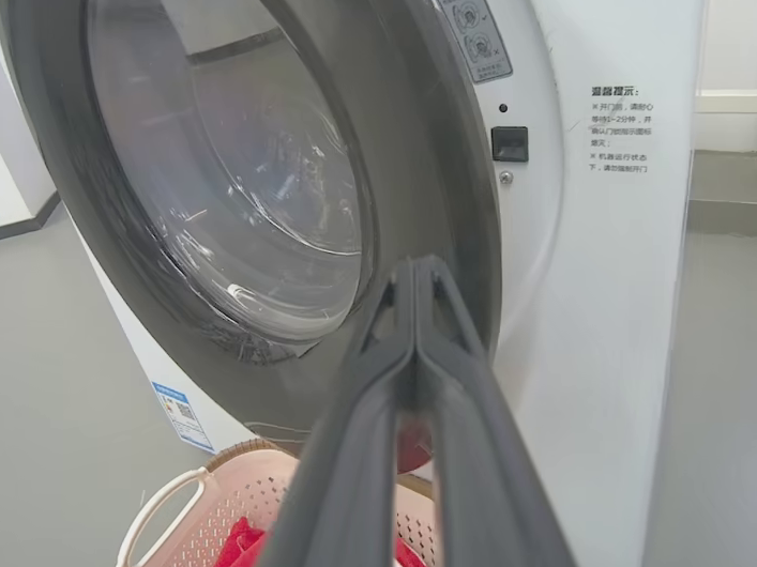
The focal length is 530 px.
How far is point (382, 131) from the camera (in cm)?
21.5
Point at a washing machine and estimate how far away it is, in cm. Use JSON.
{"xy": [347, 1], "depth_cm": 19.5}
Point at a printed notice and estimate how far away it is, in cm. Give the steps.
Location: (618, 110)
Endpoints: (621, 86), (621, 174)
Apparent span = 174 - 86 = 88 px
Real span ~ 4.7 cm
Depth = focal length * real span / apparent span = 530 * 4.7 / 88 = 28.3 cm
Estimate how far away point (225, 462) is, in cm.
56.1
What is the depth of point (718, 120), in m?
1.18
